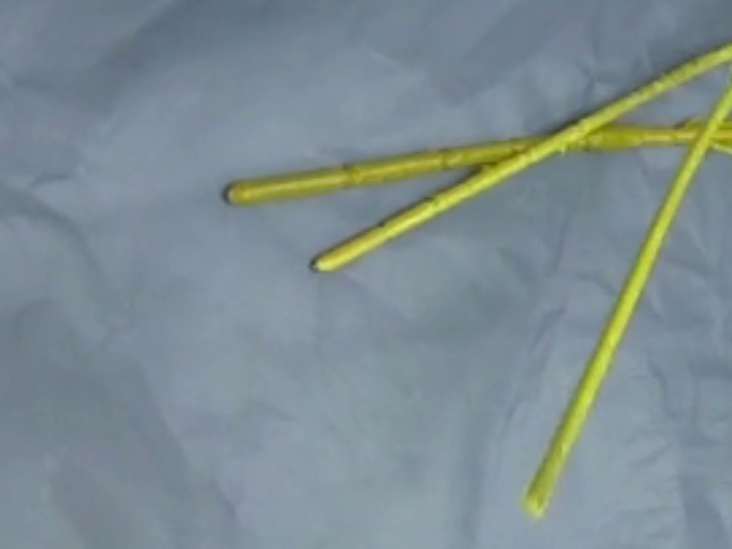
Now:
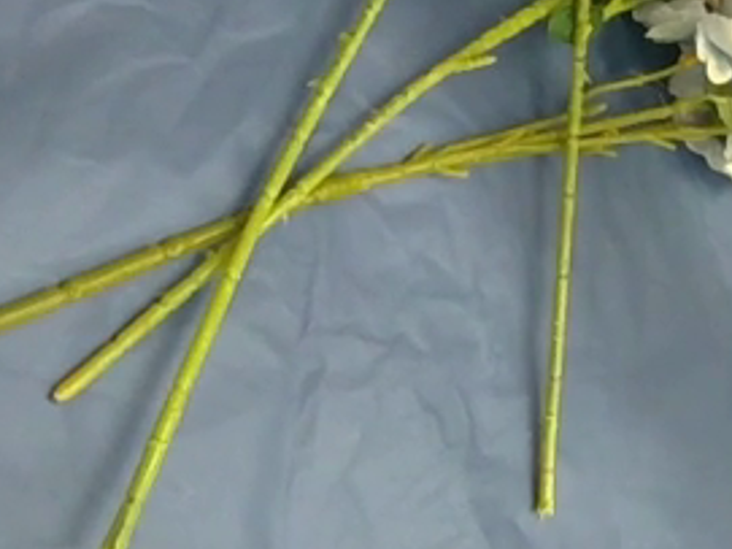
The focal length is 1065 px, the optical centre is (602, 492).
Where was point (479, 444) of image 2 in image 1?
[697, 421]
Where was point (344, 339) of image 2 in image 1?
[588, 285]
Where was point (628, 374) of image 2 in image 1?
out of view
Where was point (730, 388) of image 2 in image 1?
out of view
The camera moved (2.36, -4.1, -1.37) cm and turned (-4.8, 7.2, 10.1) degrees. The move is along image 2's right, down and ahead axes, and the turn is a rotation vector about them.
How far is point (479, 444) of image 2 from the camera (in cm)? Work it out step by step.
Same point in image 1: (697, 421)
Lens distortion: small
Without the rotation = (697, 421) rotated by (4.8, -7.2, -10.1) degrees = (542, 327)
Shift in y = 327 - 444 = -117 px
Pixels from centre = 327 - 492 = -165 px
Depth = (focal length × move down - pixels from centre × move ahead) / shift = (1065 × (-4.1) - (-165) × (-1.37)) / (-117) = (-4366.5 - 226.05) / (-117) = -4592.55 / (-117) = 39.3 cm
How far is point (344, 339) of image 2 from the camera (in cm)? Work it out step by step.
Same point in image 1: (588, 285)
Lens distortion: small
Without the rotation = (588, 285) rotated by (4.8, -7.2, -10.1) degrees = (407, 206)
Shift in y = 206 - 339 = -133 px
Pixels from centre = 206 - 492 = -286 px
Depth = (focal length × move down - pixels from centre × move ahead) / shift = (1065 × (-4.1) - (-286) × (-1.37)) / (-133) = (-4366.5 - 391.82) / (-133) = -4758.32 / (-133) = 35.8 cm
